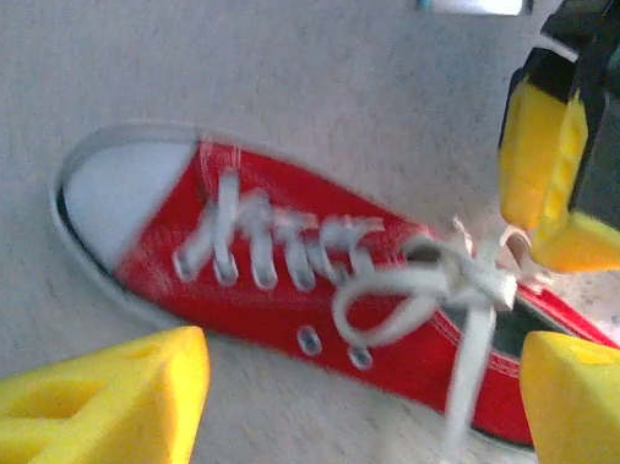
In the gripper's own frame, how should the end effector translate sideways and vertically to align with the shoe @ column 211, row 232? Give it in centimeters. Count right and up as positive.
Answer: (-6.1, -3.2)
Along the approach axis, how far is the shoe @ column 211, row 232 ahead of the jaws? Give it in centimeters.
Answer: 9.3
